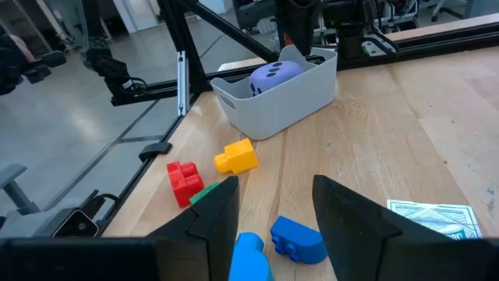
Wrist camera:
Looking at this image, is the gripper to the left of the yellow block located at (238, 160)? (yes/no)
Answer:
No.
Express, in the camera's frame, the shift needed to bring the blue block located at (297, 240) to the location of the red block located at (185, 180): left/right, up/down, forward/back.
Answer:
Left 125 mm, up 36 mm, forward 108 mm.
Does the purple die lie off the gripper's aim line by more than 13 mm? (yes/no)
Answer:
Yes.
